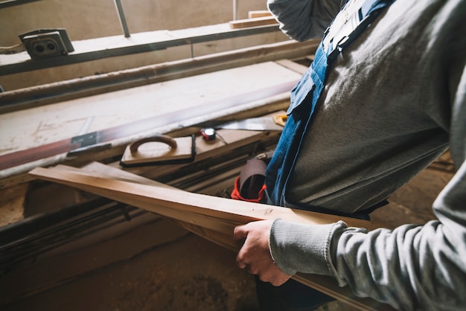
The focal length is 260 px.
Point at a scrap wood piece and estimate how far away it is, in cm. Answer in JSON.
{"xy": [252, 22], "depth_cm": 127.6}
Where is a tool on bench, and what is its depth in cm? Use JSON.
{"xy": [159, 151], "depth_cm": 88.2}
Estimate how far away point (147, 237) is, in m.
1.247
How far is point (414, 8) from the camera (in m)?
0.374
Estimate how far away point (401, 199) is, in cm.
144.0
